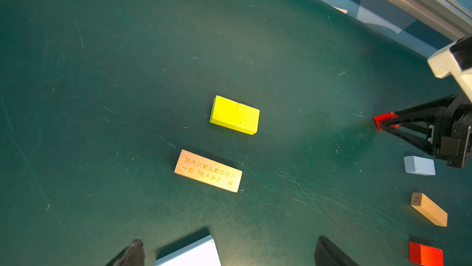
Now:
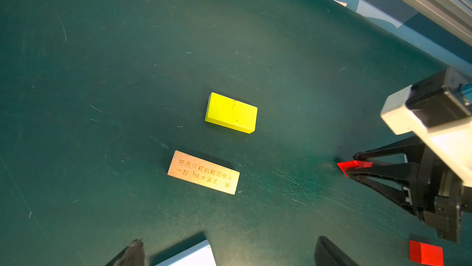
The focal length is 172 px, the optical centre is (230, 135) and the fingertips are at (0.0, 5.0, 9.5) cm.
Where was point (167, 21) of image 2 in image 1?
[175, 29]
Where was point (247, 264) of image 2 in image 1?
[249, 260]
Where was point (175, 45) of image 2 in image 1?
[183, 51]
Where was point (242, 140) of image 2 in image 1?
[245, 141]
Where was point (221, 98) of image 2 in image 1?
[225, 100]
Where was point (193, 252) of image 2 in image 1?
[197, 246]
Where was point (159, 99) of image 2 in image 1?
[167, 101]
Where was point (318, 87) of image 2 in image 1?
[318, 90]
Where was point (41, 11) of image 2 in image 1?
[61, 20]
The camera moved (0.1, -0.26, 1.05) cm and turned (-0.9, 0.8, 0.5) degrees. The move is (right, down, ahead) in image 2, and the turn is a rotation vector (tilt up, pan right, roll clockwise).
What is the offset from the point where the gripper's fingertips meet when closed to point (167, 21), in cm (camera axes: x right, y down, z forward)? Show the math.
In image 1: (175, 29)
Lens distortion: small
Corrected for the turn = (175, 29) rotated by (0.9, -0.8, -0.5) degrees = (171, 25)
Parallax in x = 171 - 167 = 4 px, too small to triangulate
Estimated depth ≈ 20.8 cm
Right of the camera ≈ -7.7 cm
Down from the camera ≈ -13.0 cm
From the fingertips = (right, down, depth) - fingertips = (-7.7, -13.0, 20.8) - (0.0, 5.0, 9.5) = (-7.7, -18.0, 11.3) cm
Between the fingers? no
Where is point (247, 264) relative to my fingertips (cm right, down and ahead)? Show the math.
In image 1: (249, 260)
Lens distortion: small
Corrected for the turn = (249, 260) rotated by (0.9, -0.8, -0.5) degrees = (247, 256)
Parallax in y = 256 - 264 = -8 px, too small to triangulate
Estimated depth ≈ 19.1 cm
Right of the camera ≈ 1.9 cm
Down from the camera ≈ 13.4 cm
From the fingertips = (right, down, depth) - fingertips = (1.9, 13.4, 19.1) - (0.0, 5.0, 9.5) = (1.9, 8.4, 9.6) cm
Between the fingers? no
